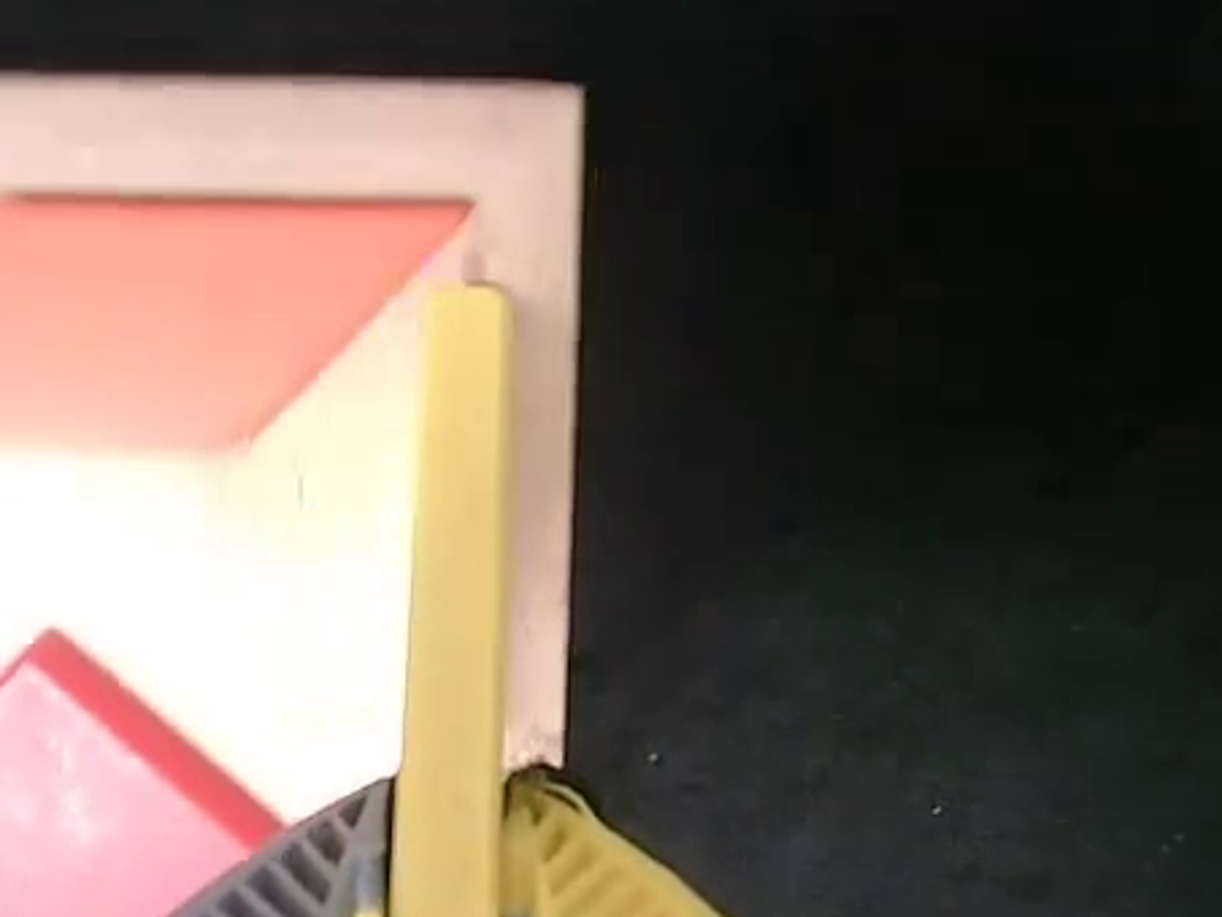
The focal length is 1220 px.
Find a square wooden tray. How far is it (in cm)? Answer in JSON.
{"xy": [536, 158], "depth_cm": 12.8}
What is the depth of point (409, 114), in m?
0.127
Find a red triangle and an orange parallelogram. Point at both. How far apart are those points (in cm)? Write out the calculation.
Red triangle: pixel (25, 820), depth ≈ 16.6 cm
Orange parallelogram: pixel (133, 320), depth ≈ 13.9 cm
Difference across the image ≈ 6.5 cm
Depth difference = 16.6 − 13.9 = 2.7 cm
Straight-line distance = √(difference across the image² + depth difference²) = √(6.5² + 2.7²) = 7.0 cm
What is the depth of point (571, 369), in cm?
13.8
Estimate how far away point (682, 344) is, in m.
0.136
